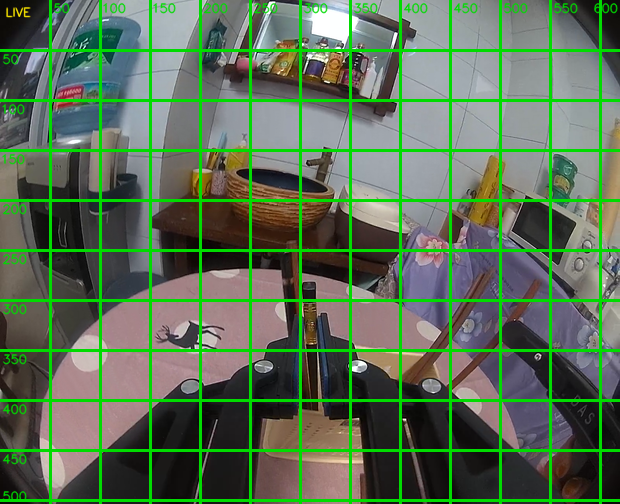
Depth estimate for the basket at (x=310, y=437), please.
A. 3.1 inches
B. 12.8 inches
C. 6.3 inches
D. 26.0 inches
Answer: C. 6.3 inches
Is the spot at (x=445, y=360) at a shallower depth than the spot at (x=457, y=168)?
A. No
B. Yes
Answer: B. Yes
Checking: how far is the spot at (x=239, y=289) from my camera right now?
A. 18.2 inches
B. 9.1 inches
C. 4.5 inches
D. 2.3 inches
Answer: A. 18.2 inches
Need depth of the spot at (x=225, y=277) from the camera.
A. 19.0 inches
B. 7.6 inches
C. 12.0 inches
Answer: A. 19.0 inches
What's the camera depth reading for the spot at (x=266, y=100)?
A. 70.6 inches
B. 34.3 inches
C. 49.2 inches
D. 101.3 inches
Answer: B. 34.3 inches
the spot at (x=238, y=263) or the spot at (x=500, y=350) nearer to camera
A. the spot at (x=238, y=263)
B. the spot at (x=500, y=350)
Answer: B. the spot at (x=500, y=350)
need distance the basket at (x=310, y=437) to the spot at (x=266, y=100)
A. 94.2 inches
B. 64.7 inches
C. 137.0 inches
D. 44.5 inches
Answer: D. 44.5 inches
